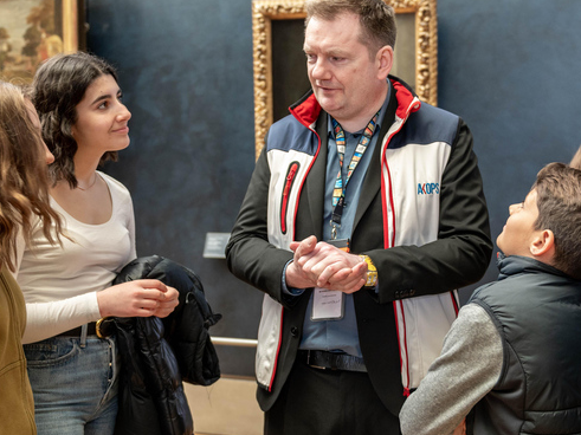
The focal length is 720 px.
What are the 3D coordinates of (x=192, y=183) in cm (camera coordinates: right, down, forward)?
(-69, -24, 510)

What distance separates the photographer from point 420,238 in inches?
96.4

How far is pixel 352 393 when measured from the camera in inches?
93.6

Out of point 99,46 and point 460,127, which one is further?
point 99,46

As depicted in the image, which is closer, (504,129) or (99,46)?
(504,129)

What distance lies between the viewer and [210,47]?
5.01 metres

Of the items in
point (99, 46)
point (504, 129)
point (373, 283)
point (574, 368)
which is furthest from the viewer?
point (99, 46)

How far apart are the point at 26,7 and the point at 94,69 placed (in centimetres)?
278

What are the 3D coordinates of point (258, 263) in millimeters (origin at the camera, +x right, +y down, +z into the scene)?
(-108, 155, 2466)

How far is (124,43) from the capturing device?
517 centimetres

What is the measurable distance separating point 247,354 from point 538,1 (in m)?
3.00

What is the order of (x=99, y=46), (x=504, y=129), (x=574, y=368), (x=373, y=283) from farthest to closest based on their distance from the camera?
(x=99, y=46) > (x=504, y=129) > (x=373, y=283) > (x=574, y=368)

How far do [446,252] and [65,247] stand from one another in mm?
1279

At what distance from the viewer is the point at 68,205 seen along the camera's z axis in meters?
2.58

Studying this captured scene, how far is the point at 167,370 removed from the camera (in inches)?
101

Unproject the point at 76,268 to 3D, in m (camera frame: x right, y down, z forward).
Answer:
(-0.74, 0.18, 2.53)

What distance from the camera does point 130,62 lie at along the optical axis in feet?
17.0

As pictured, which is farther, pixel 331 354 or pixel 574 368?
pixel 331 354

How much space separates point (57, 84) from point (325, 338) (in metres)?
1.35

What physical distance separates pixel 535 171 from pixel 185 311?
2.55 metres

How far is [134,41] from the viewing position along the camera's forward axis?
16.9 ft

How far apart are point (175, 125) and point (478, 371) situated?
3677mm

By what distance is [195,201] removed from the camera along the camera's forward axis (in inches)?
201
